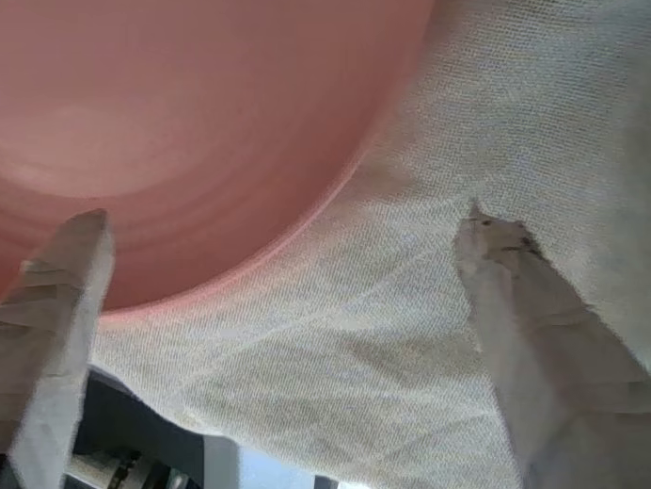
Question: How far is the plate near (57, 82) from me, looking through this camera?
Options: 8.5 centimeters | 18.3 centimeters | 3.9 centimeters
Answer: 18.3 centimeters

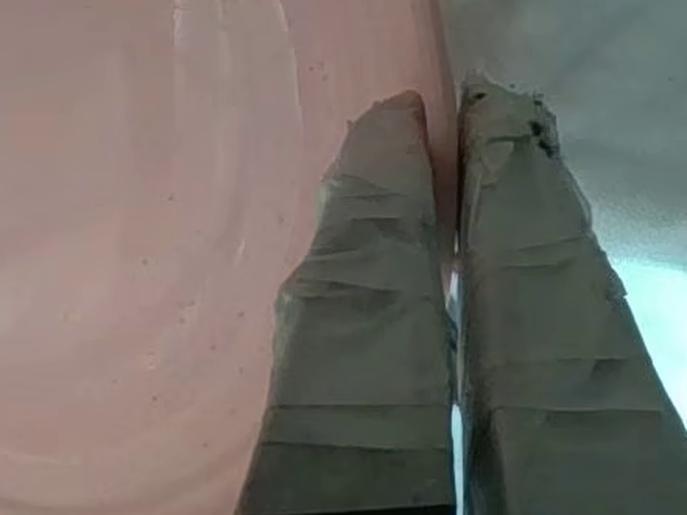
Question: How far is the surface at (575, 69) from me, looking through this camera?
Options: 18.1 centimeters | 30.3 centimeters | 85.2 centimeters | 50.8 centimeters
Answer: 18.1 centimeters

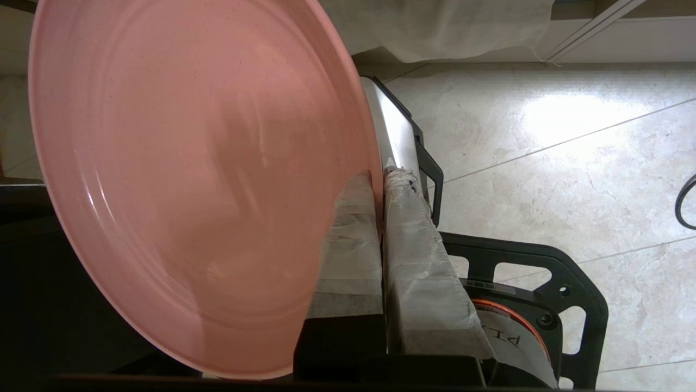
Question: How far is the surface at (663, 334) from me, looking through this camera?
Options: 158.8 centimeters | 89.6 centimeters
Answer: 89.6 centimeters

